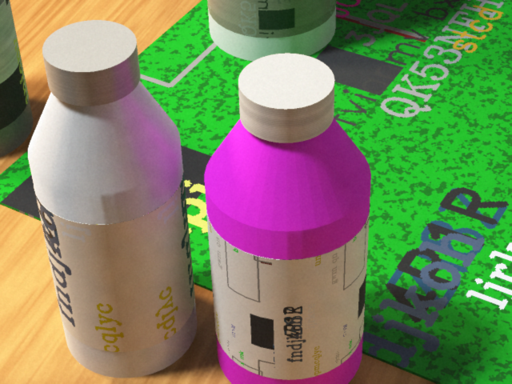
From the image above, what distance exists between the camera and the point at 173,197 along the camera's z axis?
0.381m

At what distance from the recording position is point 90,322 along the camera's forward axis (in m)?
0.404

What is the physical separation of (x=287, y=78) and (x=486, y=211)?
0.170m

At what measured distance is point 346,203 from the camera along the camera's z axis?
0.356m

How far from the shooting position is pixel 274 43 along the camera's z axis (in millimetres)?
568

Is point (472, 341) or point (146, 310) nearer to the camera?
point (146, 310)

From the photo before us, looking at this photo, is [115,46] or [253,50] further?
[253,50]

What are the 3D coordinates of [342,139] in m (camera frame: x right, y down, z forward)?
(0.028, -0.017, 0.359)

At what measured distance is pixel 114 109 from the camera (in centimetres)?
35.6

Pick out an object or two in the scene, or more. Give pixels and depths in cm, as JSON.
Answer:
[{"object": "bottle", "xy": [113, 206], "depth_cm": 36.5}]

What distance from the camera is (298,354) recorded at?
1.276ft

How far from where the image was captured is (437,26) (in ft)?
1.959

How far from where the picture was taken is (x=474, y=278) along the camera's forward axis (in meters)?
0.454

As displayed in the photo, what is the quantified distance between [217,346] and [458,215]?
0.129 metres

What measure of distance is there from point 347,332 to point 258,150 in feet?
0.275

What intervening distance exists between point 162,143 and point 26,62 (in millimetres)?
239

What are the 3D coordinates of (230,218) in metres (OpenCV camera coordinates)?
(-0.008, 0.009, 0.357)
